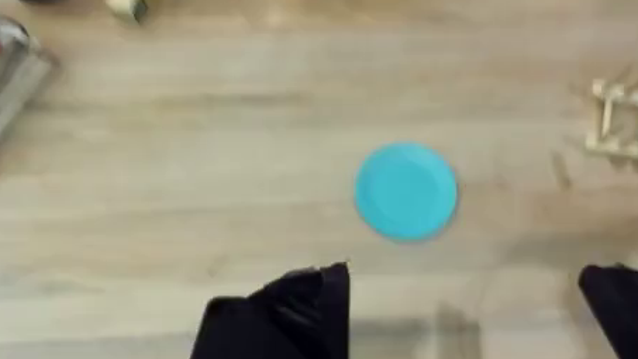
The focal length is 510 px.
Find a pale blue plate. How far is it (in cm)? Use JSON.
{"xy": [404, 179], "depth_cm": 58.6}
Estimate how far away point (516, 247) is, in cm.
57.8
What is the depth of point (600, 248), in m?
0.581
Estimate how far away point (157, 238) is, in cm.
56.7
